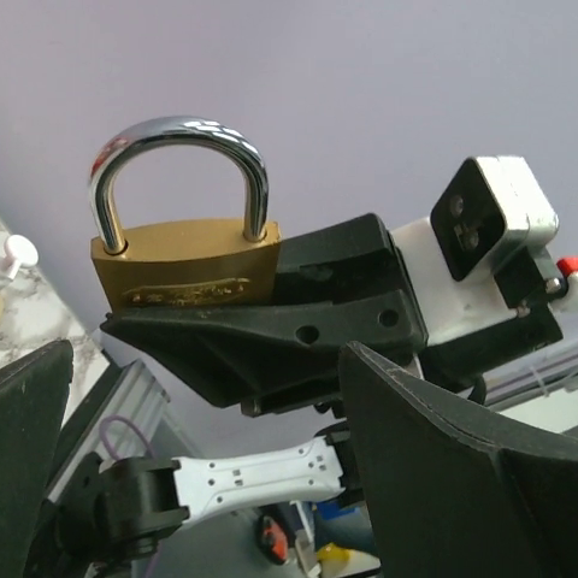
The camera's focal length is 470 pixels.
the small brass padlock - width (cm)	5.4
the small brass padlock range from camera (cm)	16.6
